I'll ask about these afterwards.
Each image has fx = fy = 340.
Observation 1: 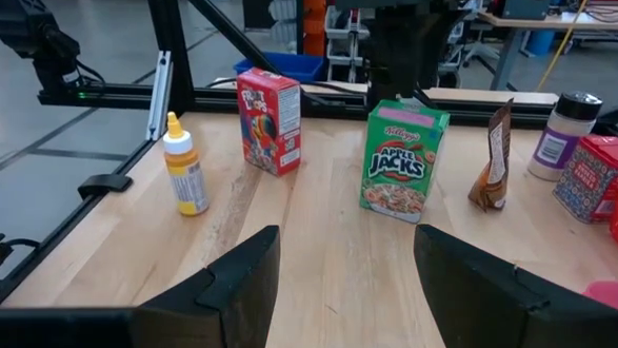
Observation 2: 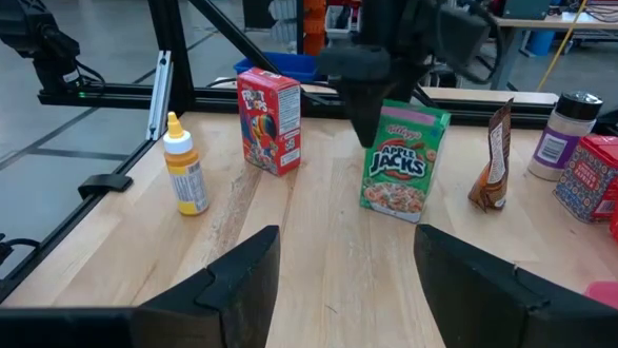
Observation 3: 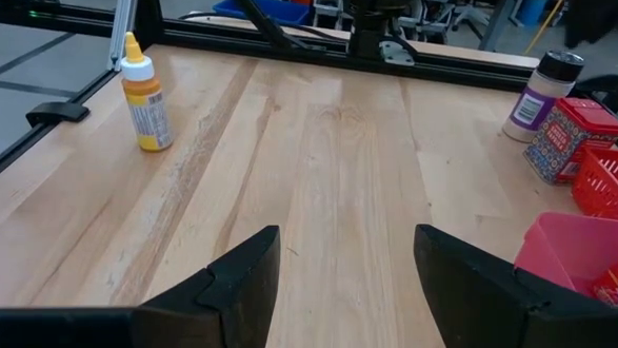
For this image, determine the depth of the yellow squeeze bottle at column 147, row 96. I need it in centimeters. 32.9cm.
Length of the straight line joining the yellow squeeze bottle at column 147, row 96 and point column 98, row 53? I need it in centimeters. 259.5cm.
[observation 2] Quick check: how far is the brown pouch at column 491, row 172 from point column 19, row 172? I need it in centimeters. 240.8cm.
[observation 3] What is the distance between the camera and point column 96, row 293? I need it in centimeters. 24.5cm.
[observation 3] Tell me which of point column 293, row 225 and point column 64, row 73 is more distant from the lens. Point column 64, row 73.
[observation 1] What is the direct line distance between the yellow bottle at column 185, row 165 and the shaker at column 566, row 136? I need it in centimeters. 45.6cm.
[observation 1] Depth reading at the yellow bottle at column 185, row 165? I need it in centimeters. 35.6cm.
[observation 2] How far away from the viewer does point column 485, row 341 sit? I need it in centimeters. 6.9cm.
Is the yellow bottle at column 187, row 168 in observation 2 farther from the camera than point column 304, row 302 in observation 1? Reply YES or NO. YES.
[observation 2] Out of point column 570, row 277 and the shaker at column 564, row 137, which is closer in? Point column 570, row 277.
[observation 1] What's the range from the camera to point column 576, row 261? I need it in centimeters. 33.8cm.
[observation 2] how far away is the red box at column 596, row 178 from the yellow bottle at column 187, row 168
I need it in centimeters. 44.4cm.
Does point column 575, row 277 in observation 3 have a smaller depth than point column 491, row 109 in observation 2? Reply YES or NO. YES.
